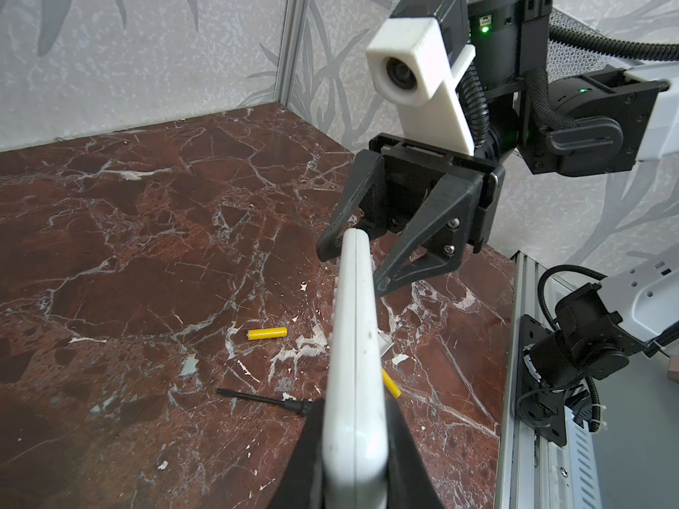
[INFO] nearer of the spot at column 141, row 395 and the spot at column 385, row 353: The spot at column 141, row 395
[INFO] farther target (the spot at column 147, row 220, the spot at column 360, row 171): The spot at column 147, row 220
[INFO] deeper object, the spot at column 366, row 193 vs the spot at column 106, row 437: The spot at column 106, row 437
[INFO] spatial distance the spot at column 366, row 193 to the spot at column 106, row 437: 27.8 centimetres
